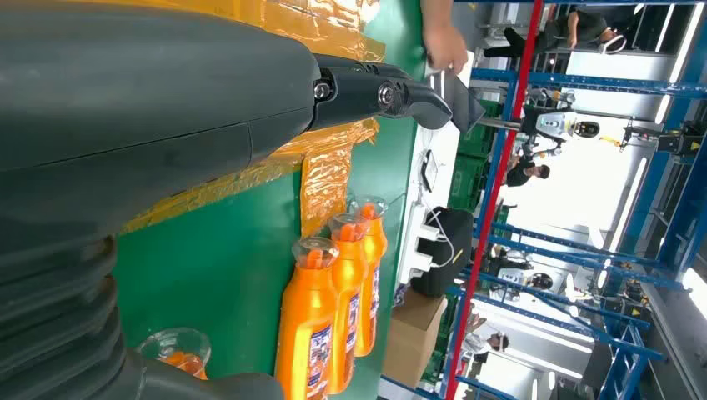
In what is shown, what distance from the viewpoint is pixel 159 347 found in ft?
1.06

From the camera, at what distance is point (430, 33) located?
0.77m
